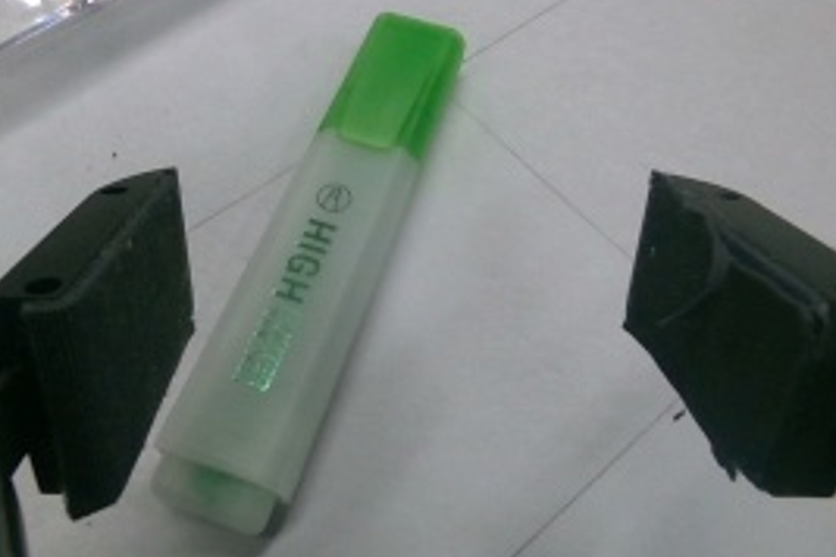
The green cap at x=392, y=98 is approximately 2.3 centimeters in width.
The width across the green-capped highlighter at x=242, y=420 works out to 2.4 centimeters.
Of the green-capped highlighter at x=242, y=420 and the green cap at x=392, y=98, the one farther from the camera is the green cap.
